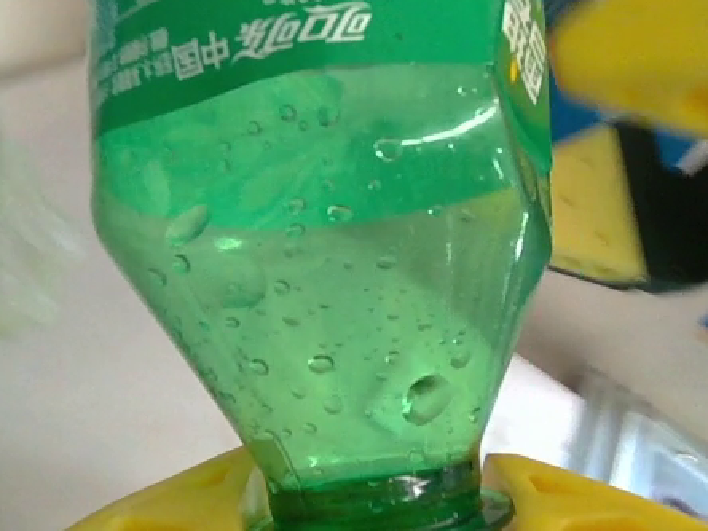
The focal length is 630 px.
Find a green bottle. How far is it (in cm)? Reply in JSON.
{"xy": [318, 61], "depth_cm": 6.1}
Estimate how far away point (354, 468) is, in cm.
6.9
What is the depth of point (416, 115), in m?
0.063
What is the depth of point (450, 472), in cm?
7.1
